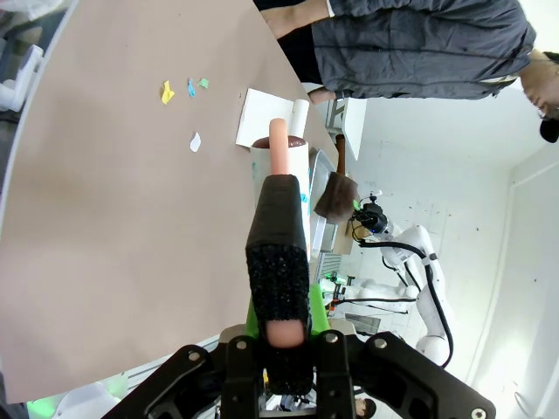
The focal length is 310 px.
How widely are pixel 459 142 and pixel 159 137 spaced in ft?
12.749

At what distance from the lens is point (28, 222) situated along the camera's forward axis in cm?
20.7

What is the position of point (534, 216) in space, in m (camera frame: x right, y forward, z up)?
(2.601, 2.577, 0.092)

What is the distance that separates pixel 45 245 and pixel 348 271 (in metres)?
3.772

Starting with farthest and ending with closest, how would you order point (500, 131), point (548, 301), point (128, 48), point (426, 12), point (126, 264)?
point (500, 131)
point (548, 301)
point (426, 12)
point (126, 264)
point (128, 48)

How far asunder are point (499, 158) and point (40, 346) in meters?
4.282

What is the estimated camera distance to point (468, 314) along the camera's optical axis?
11.239 feet

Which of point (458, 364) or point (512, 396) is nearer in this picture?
point (512, 396)

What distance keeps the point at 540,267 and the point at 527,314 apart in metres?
0.459

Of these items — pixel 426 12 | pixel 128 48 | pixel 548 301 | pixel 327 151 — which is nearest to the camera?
pixel 128 48

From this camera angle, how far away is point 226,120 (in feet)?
1.550

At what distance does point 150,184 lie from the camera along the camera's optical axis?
1.151 feet

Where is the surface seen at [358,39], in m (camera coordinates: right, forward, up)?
(0.189, 0.710, 0.485)

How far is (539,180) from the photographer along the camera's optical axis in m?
2.571

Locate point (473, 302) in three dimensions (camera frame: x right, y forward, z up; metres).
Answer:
(2.372, 3.424, -0.969)

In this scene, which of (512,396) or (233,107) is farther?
(512,396)

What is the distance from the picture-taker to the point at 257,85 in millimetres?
539

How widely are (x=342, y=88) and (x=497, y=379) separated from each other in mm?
3247

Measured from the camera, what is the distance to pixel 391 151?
4.218 m

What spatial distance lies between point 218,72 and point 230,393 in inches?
17.44

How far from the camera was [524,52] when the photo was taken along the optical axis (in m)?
0.576

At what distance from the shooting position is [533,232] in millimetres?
2568

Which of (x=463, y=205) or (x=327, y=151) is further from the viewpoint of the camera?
(x=463, y=205)
